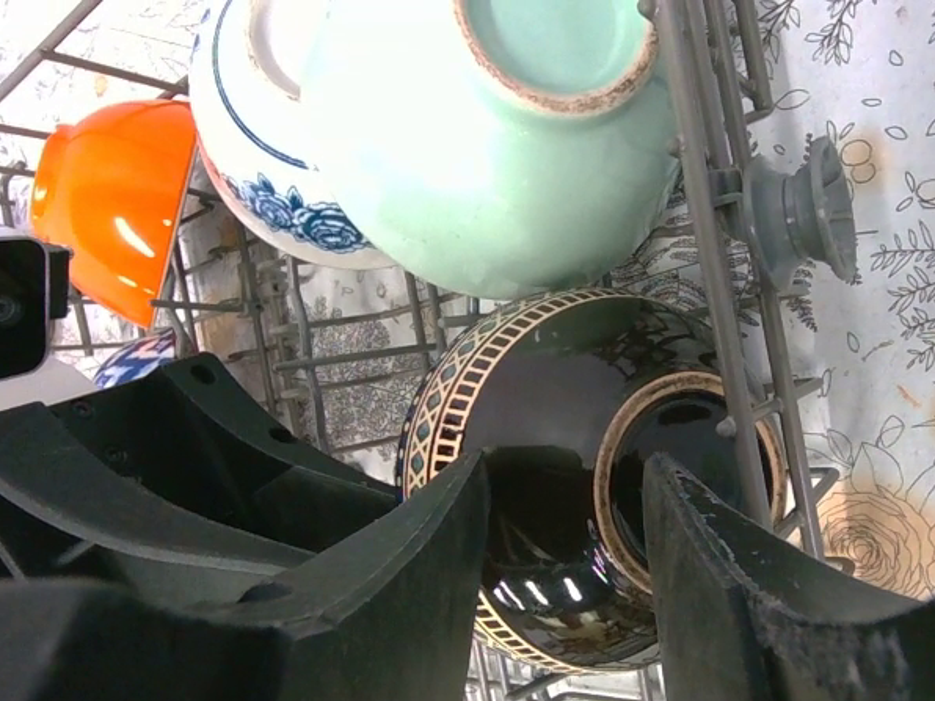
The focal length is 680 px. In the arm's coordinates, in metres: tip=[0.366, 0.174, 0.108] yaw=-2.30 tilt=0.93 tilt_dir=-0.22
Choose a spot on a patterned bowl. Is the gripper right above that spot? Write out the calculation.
Patterned bowl: at (573, 385)
Where the gripper would land: (592, 457)
Error right in the picture ≈ -0.008 m
Error up in the picture ≈ 0.016 m
Picture right, in the arm's axes = (cos(yaw), sin(yaw)) = (cos(-2.30), sin(-2.30)) = (-0.666, -0.746)
Picture up, in the arm's axes = (-sin(yaw), cos(yaw)) = (0.746, -0.666)
Move = error right · picture right + error up · picture up = -0.008 · (-0.666, -0.746) + 0.016 · (0.746, -0.666) = (0.017, -0.005) m
Target = tip + move = (0.366, 0.174) + (0.017, -0.005) = (0.383, 0.169) m
Length of the move = √(0.017² + (-0.005)²) = 0.018 m
Lined up (within 0.02 m)? 0.018 < 0.02, so yes
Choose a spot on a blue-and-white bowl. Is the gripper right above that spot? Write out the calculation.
Blue-and-white bowl: at (254, 35)
Where the gripper would land: (592, 457)
Error right in the picture ≈ -0.112 m
Error up in the picture ≈ 0.117 m
Picture right, in the arm's axes = (cos(yaw), sin(yaw)) = (cos(-2.30), sin(-2.30)) = (-0.666, -0.746)
Picture up, in the arm's axes = (-sin(yaw), cos(yaw)) = (0.746, -0.666)
Move = error right · picture right + error up · picture up = -0.112 · (-0.666, -0.746) + 0.117 · (0.746, -0.666) = (0.162, 0.006) m
Target = tip + move = (0.366, 0.174) + (0.162, 0.006) = (0.528, 0.180) m
Length of the move = √(0.162² + 0.006²) = 0.162 m
Lined up (within 0.02 m)? 0.162 ≥ 0.02, so no
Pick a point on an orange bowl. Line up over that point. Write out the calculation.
Orange bowl: at (115, 160)
Where the gripper would land: (592, 457)
Error right in the picture ≈ -0.248 m
Error up in the picture ≈ 0.102 m
Picture right, in the arm's axes = (cos(yaw), sin(yaw)) = (cos(-2.30), sin(-2.30)) = (-0.666, -0.746)
Picture up, in the arm's axes = (-sin(yaw), cos(yaw)) = (0.746, -0.666)
Move = error right · picture right + error up · picture up = -0.248 · (-0.666, -0.746) + 0.102 · (0.746, -0.666) = (0.241, 0.117) m
Target = tip + move = (0.366, 0.174) + (0.241, 0.117) = (0.607, 0.291) m
Length of the move = √(0.241² + 0.117²) = 0.268 m
Already lined up (within 0.02 m)? 0.268 ≥ 0.02, so no
